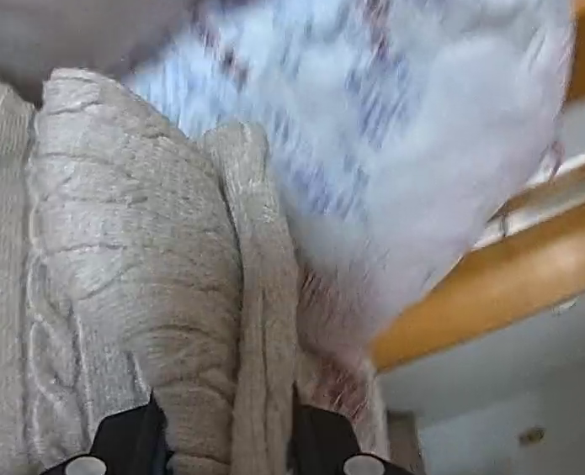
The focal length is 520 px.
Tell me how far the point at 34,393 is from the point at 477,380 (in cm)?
418.7

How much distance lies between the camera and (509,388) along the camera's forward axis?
408.0cm

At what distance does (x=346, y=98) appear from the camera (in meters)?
0.289

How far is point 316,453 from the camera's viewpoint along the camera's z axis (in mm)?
91

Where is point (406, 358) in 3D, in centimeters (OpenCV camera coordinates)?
(39.7, 41.2, 172.2)

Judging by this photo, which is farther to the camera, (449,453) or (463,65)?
(449,453)

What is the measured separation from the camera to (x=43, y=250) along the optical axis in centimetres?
11.6

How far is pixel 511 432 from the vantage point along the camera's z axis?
428.1 centimetres

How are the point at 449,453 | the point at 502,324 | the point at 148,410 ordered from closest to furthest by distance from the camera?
the point at 148,410
the point at 502,324
the point at 449,453

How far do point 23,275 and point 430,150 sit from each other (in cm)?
29.9

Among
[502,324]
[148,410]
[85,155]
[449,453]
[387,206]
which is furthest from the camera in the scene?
[449,453]

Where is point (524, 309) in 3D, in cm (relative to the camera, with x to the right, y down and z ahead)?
(78.1, 23.5, 159.7)

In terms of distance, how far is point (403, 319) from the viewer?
173.7 centimetres

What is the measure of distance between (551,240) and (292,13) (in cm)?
162.9

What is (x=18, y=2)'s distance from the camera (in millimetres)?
164

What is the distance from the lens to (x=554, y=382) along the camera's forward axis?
4069mm

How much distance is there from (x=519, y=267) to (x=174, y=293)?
1.719 metres

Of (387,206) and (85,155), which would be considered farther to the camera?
(387,206)

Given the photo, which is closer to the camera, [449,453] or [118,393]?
[118,393]

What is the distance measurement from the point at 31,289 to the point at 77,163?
0.111ft

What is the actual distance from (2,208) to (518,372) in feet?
14.296

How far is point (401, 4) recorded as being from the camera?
10.76 inches

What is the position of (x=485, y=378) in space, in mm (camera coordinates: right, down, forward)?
(1559, 1105, 3828)
